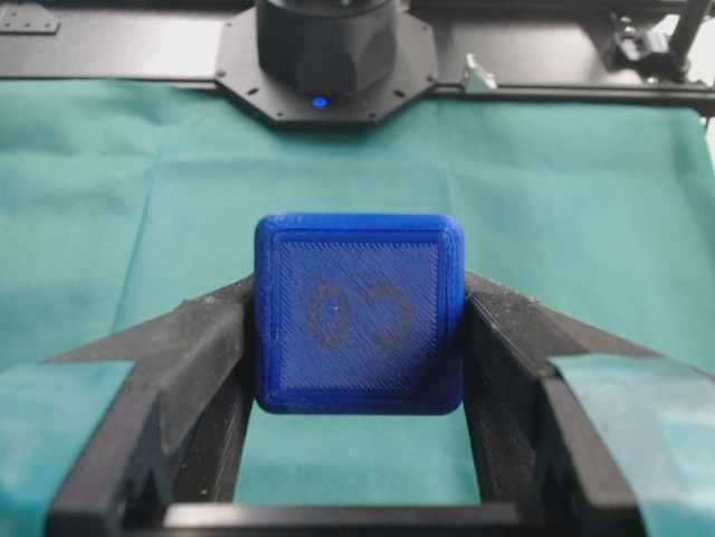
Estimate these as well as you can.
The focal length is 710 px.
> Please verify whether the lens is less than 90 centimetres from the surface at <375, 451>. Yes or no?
Yes
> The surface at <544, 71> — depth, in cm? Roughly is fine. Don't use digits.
Sixty-seven centimetres
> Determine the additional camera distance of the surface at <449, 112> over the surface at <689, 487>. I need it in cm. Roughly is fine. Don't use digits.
Fifty-four centimetres
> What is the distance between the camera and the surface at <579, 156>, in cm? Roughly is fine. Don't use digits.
Sixty centimetres
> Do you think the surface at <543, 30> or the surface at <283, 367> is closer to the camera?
The surface at <283, 367>
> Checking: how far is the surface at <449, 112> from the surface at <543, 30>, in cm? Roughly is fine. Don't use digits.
Seventeen centimetres
